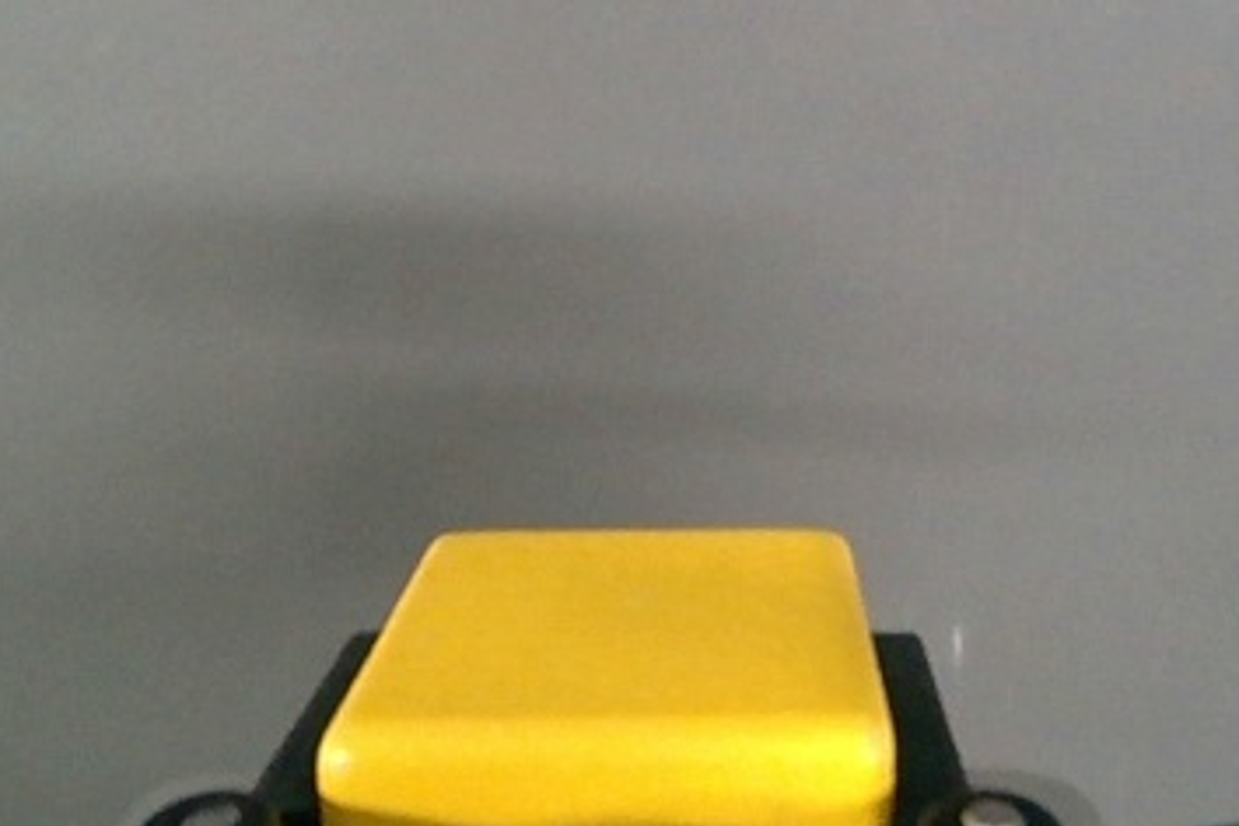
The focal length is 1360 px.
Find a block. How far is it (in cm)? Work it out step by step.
Position in the image: (607, 764)
Edges: (320, 803), (894, 803)
Size in the image = 894 - 320 = 574 px
True size: about 4.9 cm
Depth = focal length * true size / size in the image = 1360 * 4.9 / 574 = 11.6 cm
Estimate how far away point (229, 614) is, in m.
0.416
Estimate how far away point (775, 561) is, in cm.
14.8
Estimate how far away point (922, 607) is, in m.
0.401
